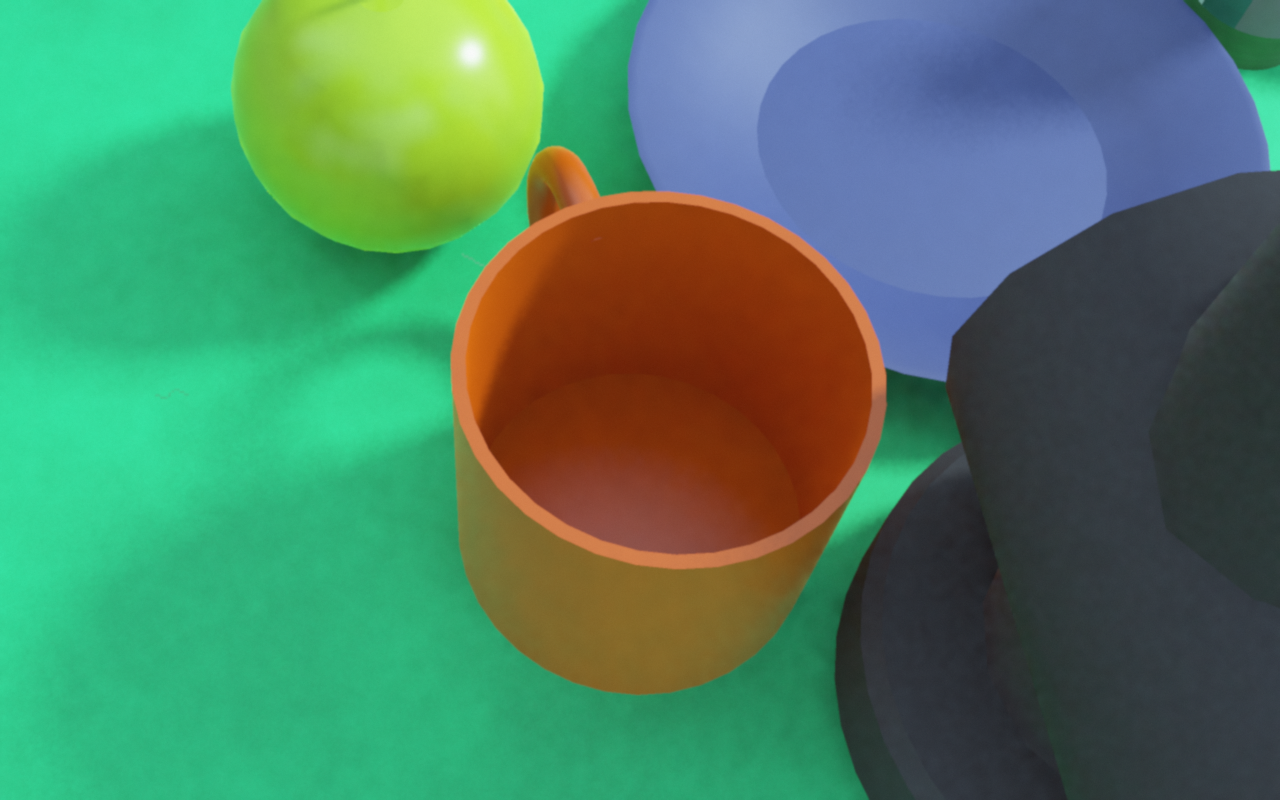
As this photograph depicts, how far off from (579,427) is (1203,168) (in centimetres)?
20.9

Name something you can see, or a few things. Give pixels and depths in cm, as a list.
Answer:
- plate (935, 132): 42.5 cm

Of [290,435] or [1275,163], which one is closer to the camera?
[290,435]

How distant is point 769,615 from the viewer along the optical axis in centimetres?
31.0

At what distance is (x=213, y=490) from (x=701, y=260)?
0.14 m

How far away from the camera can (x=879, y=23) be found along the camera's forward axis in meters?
0.45

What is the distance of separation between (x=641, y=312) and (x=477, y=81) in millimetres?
70

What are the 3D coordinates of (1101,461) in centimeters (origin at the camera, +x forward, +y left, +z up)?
(23.8, -8.1, -1.1)

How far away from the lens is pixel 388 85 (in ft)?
1.07

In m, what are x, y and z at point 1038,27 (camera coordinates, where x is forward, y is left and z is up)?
(0.446, -0.131, 0.122)

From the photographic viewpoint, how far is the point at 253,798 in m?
0.31

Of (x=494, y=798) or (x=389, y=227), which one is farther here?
(x=389, y=227)

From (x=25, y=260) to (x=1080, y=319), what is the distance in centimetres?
28.1

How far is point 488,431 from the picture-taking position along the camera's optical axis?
0.35 meters

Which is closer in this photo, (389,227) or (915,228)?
(389,227)

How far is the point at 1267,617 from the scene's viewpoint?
0.21 metres

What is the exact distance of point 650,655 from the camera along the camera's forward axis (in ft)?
1.00

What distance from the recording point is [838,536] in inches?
14.05
